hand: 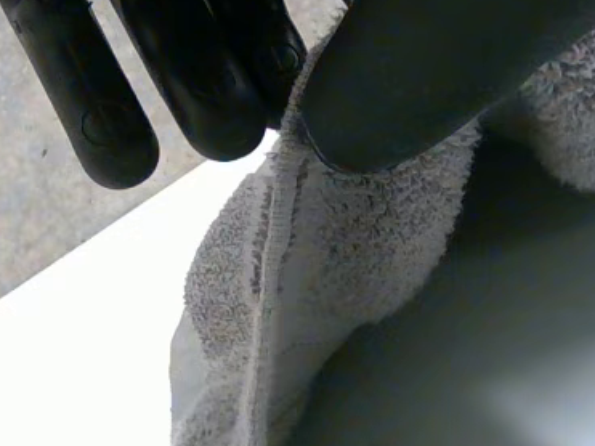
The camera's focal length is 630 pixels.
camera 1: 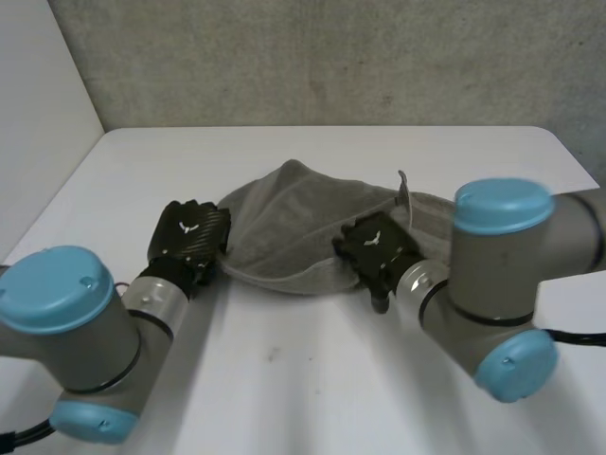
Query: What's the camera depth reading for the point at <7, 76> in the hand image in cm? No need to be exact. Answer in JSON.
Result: {"result_cm": 60}
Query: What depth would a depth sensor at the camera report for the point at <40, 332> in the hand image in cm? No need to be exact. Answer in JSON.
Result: {"result_cm": 51}
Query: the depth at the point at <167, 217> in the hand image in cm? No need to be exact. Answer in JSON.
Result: {"result_cm": 59}
